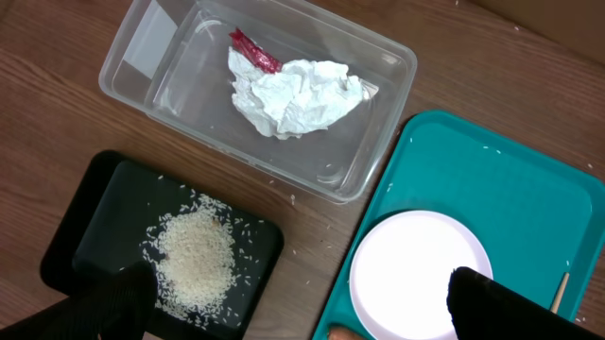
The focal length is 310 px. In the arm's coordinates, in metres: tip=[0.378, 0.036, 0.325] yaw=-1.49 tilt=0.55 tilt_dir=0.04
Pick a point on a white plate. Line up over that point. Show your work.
White plate: pixel (410, 253)
Spot straight below the gripper: (295, 216)
Gap right in the image ~ 0.158 m
Gap up in the image ~ -0.048 m
Image right, in the arm's axes = (cos(yaw), sin(yaw)) = (cos(-1.49), sin(-1.49)) = (0.081, -0.997)
Image up, in the arm's axes = (-sin(yaw), cos(yaw)) = (0.997, 0.081)
Move = gap right * image right + gap up * image up = 0.158 * (0.081, -0.997) + (-0.048) * (0.997, 0.081) = (-0.035, -0.161) m
Goal = tip + move = (0.378, 0.036) + (-0.035, -0.161) = (0.343, -0.125) m
Length of the move = sqrt((-0.035)**2 + (-0.161)**2) = 0.165 m
Lined up to begin with (within 0.02 m)? 0.165 >= 0.02, so no
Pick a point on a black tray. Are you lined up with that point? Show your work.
Black tray: pixel (123, 198)
Spot straight below the gripper: (295, 216)
Gap right in the image ~ -0.238 m
Gap up in the image ~ 0.021 m
Image right, in the arm's axes = (cos(yaw), sin(yaw)) = (cos(-1.49), sin(-1.49)) = (0.081, -0.997)
Image up, in the arm's axes = (-sin(yaw), cos(yaw)) = (0.997, 0.081)
Move = gap right * image right + gap up * image up = -0.238 * (0.081, -0.997) + 0.021 * (0.997, 0.081) = (0.002, 0.239) m
Goal = tip + move = (0.378, 0.036) + (0.002, 0.239) = (0.380, 0.275) m
Length of the move = sqrt(0.002**2 + 0.239**2) = 0.239 m
Lined up (within 0.02 m)? 0.239 >= 0.02, so no
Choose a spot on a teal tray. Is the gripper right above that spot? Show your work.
Teal tray: pixel (463, 173)
Spot straight below the gripper: (295, 216)
Gap right in the image ~ 0.234 m
Gap up in the image ~ 0.062 m
Image right, in the arm's axes = (cos(yaw), sin(yaw)) = (cos(-1.49), sin(-1.49)) = (0.081, -0.997)
Image up, in the arm's axes = (-sin(yaw), cos(yaw)) = (0.997, 0.081)
Move = gap right * image right + gap up * image up = 0.234 * (0.081, -0.997) + 0.062 * (0.997, 0.081) = (0.081, -0.228) m
Goal = tip + move = (0.378, 0.036) + (0.081, -0.228) = (0.459, -0.192) m
Length of the move = sqrt(0.081**2 + (-0.228)**2) = 0.242 m
Lined up (within 0.02 m)? 0.242 >= 0.02, so no
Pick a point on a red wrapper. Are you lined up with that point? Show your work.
Red wrapper: pixel (261, 59)
Spot straight below the gripper: (295, 216)
Gap right in the image ~ -0.047 m
Gap up in the image ~ 0.200 m
Image right, in the arm's axes = (cos(yaw), sin(yaw)) = (cos(-1.49), sin(-1.49)) = (0.081, -0.997)
Image up, in the arm's axes = (-sin(yaw), cos(yaw)) = (0.997, 0.081)
Move = gap right * image right + gap up * image up = -0.047 * (0.081, -0.997) + 0.200 * (0.997, 0.081) = (0.196, 0.063) m
Goal = tip + move = (0.378, 0.036) + (0.196, 0.063) = (0.574, 0.099) m
Length of the move = sqrt(0.196**2 + 0.063**2) = 0.206 m
Lined up (within 0.02 m)? 0.206 >= 0.02, so no
